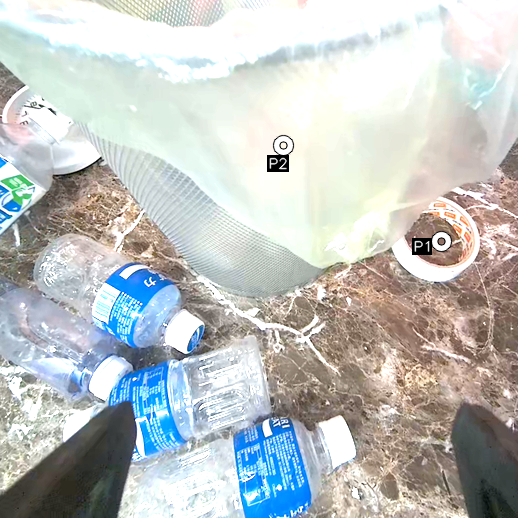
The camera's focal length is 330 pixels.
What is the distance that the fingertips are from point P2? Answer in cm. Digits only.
8.5

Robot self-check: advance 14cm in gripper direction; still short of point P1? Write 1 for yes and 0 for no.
1

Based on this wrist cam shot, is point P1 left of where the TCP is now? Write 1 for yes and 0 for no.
0

